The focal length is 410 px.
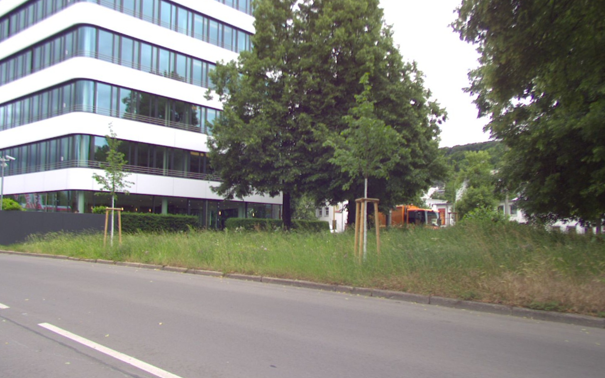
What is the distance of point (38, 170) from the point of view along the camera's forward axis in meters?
28.7

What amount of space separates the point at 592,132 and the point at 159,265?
1336 centimetres

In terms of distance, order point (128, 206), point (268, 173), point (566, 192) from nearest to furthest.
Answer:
1. point (566, 192)
2. point (268, 173)
3. point (128, 206)

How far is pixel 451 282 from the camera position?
7.53 meters

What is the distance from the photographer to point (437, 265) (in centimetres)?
859

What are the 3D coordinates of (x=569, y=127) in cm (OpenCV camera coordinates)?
(796, -177, 1290)

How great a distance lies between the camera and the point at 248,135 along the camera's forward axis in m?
21.1

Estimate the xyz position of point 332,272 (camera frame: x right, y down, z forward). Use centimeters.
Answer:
(63, 174, 881)

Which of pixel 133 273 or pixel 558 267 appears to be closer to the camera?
pixel 558 267

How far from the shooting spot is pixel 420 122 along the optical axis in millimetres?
21617

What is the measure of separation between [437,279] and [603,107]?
828cm

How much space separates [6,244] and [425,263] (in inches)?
832

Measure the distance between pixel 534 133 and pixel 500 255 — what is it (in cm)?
751

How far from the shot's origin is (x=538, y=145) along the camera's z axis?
45.8 feet

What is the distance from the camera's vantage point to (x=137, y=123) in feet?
93.8

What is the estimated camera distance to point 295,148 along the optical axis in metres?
21.1

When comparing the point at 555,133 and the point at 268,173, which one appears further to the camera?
the point at 268,173

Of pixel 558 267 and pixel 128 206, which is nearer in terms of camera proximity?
pixel 558 267

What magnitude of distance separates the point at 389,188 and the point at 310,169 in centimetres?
603

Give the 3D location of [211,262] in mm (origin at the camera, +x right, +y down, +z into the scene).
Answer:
(-2567, 1988, 11440)

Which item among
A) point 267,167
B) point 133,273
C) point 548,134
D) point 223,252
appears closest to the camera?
point 133,273

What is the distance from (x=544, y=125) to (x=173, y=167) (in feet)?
78.9

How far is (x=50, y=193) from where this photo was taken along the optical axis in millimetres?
27269
